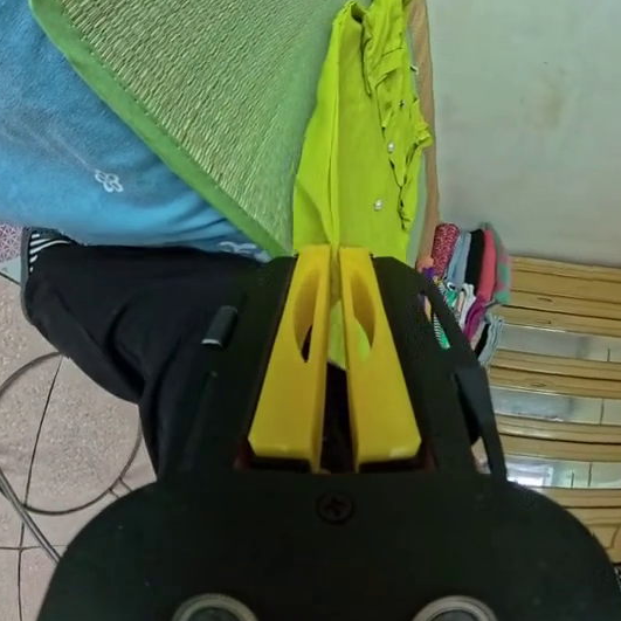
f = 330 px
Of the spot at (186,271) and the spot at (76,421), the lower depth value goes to the spot at (186,271).
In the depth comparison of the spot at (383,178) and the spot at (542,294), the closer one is the spot at (383,178).
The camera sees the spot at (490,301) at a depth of 196.2 centimeters.
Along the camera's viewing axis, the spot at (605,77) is 83.3 centimeters out.
